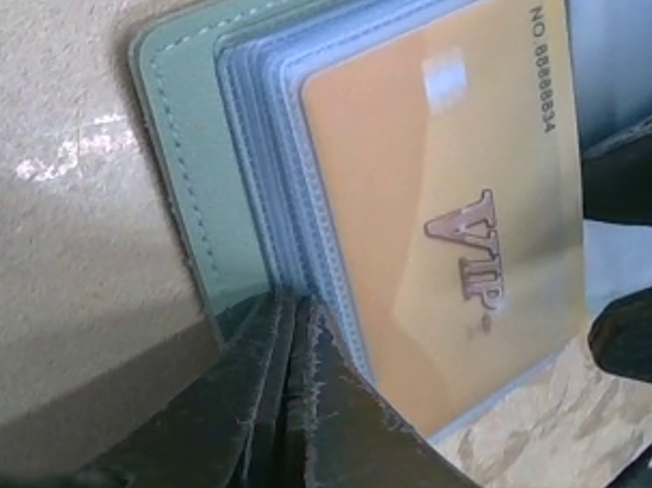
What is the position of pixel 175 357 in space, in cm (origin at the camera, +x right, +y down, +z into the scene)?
(-2.5, 1.9, 14.4)

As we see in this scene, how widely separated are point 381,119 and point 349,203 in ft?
0.048

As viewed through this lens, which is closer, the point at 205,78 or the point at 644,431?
the point at 205,78

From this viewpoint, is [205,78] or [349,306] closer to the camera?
[205,78]

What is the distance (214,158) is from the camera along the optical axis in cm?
13.2

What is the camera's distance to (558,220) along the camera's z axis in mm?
166

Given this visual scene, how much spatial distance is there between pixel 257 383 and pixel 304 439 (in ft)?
0.057

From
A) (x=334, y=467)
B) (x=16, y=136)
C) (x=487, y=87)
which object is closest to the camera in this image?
(x=334, y=467)

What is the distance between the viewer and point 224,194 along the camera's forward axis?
13.5 cm

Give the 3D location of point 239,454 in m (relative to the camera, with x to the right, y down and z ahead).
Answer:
(-0.008, 0.020, 0.082)

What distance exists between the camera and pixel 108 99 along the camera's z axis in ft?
0.402

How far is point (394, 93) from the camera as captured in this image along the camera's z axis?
135 millimetres

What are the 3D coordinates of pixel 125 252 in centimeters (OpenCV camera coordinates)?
(-3.1, 0.1, 13.2)

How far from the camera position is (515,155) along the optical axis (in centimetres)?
15.3

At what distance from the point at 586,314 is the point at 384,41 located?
0.282 ft

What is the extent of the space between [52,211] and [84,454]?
1.65 inches

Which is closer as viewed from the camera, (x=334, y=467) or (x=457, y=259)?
(x=334, y=467)

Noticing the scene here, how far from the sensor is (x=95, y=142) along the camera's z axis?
12.3 centimetres

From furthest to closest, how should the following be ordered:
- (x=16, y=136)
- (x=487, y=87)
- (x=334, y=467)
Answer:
(x=487, y=87), (x=16, y=136), (x=334, y=467)

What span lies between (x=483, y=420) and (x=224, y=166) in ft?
0.361

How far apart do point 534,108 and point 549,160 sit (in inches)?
0.48

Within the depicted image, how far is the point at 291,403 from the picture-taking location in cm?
9.7

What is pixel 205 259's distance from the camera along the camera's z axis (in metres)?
0.138
